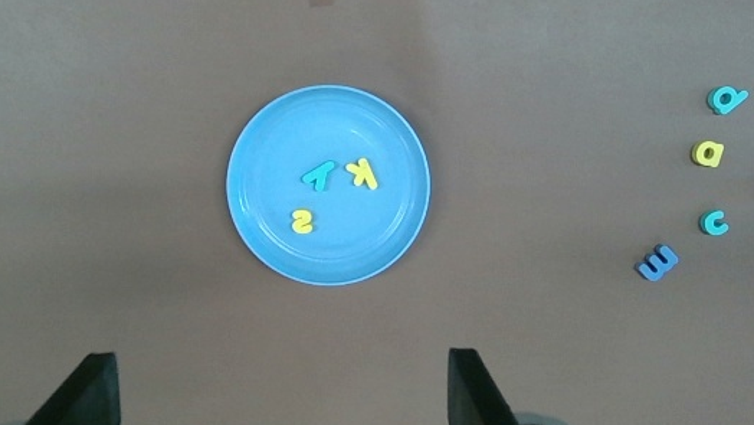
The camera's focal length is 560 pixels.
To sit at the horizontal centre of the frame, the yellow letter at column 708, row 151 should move left.
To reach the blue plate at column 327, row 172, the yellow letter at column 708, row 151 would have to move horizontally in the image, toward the left.
